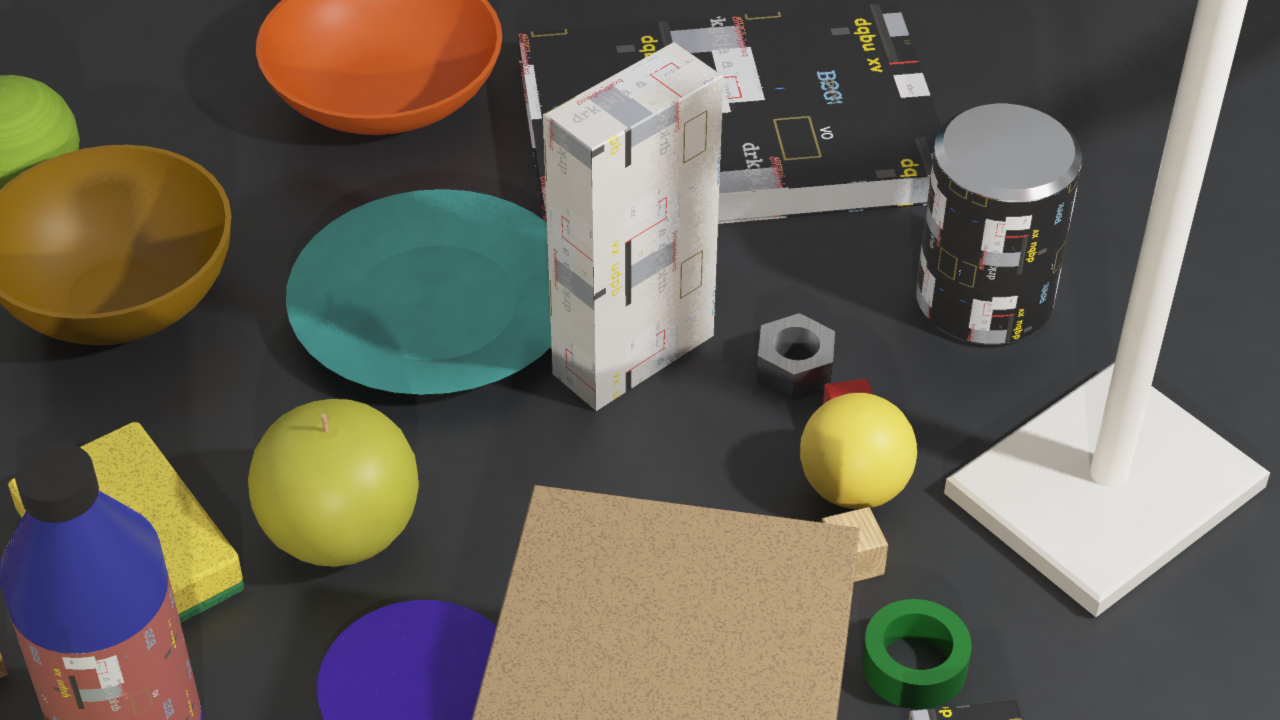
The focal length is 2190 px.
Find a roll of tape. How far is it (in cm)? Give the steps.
Location: (923, 627)
Opposite edges: (864, 647), (968, 660)
Size in the image = √((968 − 864)² + (660 − 647)²) = 105 px
Actual size ≈ 4.7 cm
Depth = focal length × actual size / size in the image = 2190 × 4.7 / 105 = 98.0 cm
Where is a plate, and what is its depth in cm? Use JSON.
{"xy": [425, 292], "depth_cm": 118.0}
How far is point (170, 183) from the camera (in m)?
1.195
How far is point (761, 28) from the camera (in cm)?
131.0
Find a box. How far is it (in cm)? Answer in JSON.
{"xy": [633, 222], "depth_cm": 105.3}
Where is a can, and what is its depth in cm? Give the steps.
Location: (996, 223)
Opposite edges: (982, 343), (1014, 105)
Size in the image = √((1014 − 982)² + (343 − 105)²) = 240 px
Actual size ≈ 12.5 cm
Depth = focal length × actual size / size in the image = 2190 × 12.5 / 240 = 114.1 cm
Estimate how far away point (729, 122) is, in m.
1.250
